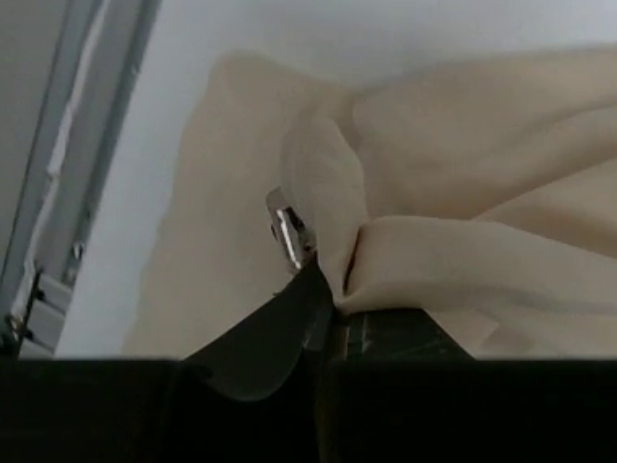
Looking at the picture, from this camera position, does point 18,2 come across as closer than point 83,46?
Yes

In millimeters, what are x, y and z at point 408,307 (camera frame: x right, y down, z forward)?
(16, 12, 102)

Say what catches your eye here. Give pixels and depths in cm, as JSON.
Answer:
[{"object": "fabric", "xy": [552, 179], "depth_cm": 21.5}, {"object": "metal rail", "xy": [80, 148], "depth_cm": 33.1}]

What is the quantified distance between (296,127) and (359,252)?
0.416 feet

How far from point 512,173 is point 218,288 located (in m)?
0.148

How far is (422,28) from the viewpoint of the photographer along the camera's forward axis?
227mm

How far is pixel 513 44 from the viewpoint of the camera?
219 millimetres

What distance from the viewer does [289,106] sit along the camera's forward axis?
0.254 meters

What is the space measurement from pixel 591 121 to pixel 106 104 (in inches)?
8.49

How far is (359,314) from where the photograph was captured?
0.099 meters

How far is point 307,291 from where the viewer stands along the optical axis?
0.362 ft

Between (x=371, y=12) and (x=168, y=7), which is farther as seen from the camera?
(x=168, y=7)

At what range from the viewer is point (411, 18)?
0.227 metres

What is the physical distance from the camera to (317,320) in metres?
0.097

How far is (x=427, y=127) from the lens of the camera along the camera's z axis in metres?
0.228

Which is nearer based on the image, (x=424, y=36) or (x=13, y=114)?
(x=424, y=36)

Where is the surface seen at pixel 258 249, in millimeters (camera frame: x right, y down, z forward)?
(-21, 7, 287)
